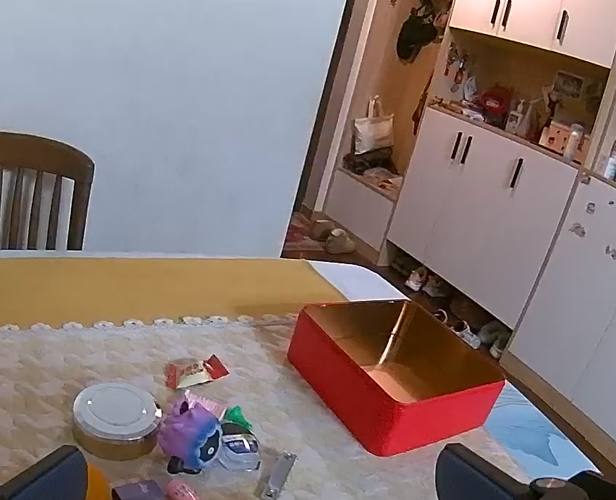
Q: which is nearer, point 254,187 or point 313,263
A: point 313,263
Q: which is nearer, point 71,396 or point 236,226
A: point 71,396
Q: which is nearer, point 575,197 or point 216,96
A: point 216,96
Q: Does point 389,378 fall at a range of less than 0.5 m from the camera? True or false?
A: false
